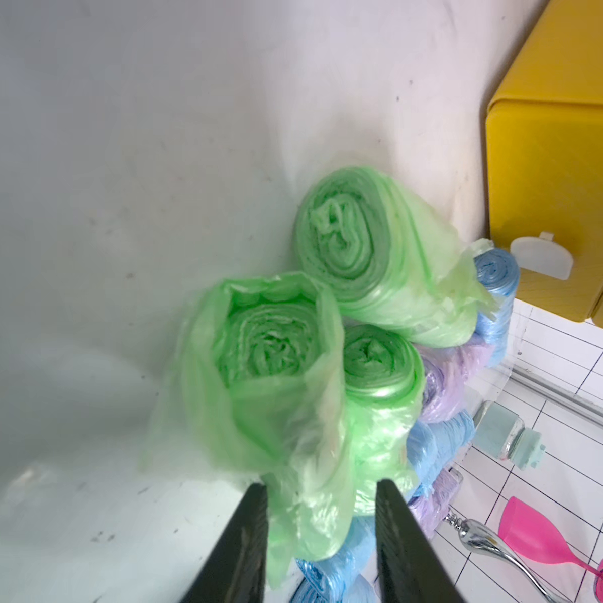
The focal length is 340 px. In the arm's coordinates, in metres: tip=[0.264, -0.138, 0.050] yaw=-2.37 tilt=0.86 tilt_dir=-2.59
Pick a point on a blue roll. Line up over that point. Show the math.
Blue roll: pixel (497, 269)
Where the gripper would land: (313, 493)
Offset right in the image ~ 0.183 m
Offset up in the image ~ -0.017 m (measured parallel to the ground, though from here the point appears above the landing spot)
Image right, in the arm's axes = (cos(yaw), sin(yaw)) = (cos(-2.37), sin(-2.37)) = (-0.717, -0.697)
Image up, in the arm's axes = (-sin(yaw), cos(yaw)) = (0.697, -0.717)
Move = offset right * image right + offset up * image up = 0.183 * (-0.717, -0.697) + (-0.017) * (0.697, -0.717) = (-0.143, -0.115) m
New position = tip + move = (0.264, -0.138) + (-0.143, -0.115) = (0.121, -0.253) m
Length of the move = sqrt((-0.143)**2 + (-0.115)**2) = 0.184 m
Lined up before the move (within 0.02 m)? 0.184 >= 0.02, so no
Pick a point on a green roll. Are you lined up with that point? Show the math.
Green roll: pixel (376, 245)
Where the gripper would land: (313, 493)
Offset right in the image ~ 0.036 m
Offset up in the image ~ 0.054 m
Image right, in the arm's axes = (cos(yaw), sin(yaw)) = (cos(-2.37), sin(-2.37)) = (-0.717, -0.697)
Image up, in the arm's axes = (-sin(yaw), cos(yaw)) = (0.697, -0.717)
Move = offset right * image right + offset up * image up = 0.036 * (-0.717, -0.697) + 0.054 * (0.697, -0.717) = (0.012, -0.064) m
New position = tip + move = (0.264, -0.138) + (0.012, -0.064) = (0.276, -0.202) m
Length of the move = sqrt(0.012**2 + (-0.064)**2) = 0.065 m
Lined up (within 0.02 m)? 0.065 >= 0.02, so no
